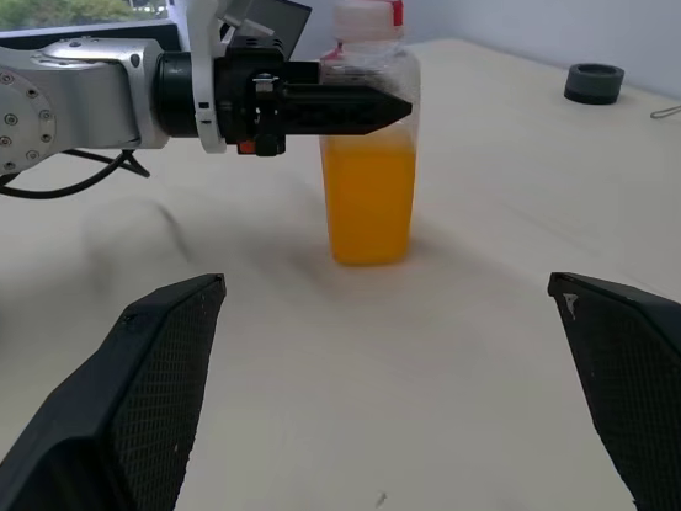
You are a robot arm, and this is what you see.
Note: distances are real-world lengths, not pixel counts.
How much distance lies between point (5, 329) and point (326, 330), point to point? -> ~19.1 cm
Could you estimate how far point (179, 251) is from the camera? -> ~34.2 cm
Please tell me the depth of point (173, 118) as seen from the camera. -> ~27.4 cm
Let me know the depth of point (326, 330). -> ~27.6 cm
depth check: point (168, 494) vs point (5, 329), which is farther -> point (5, 329)
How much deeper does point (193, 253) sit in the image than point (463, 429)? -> ~11.7 cm
